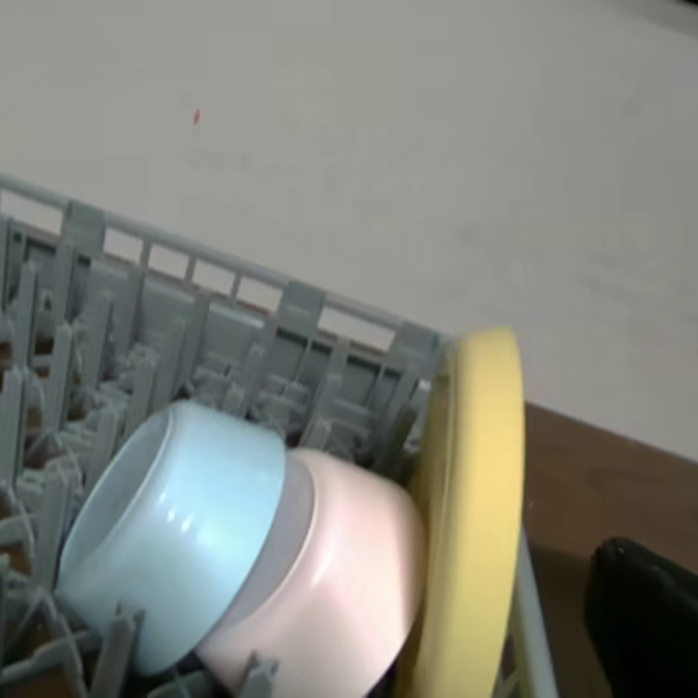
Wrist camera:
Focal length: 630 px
How far must I push the gripper forward so the fingertips line up with the light-blue bowl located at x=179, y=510? A rough figure will do. Use a full sentence.
Answer: In the pointing direction, the distance still to close between the jaws and the light-blue bowl is 12 centimeters.
Is the light-blue bowl leftwards compared to the claw?
Answer: yes
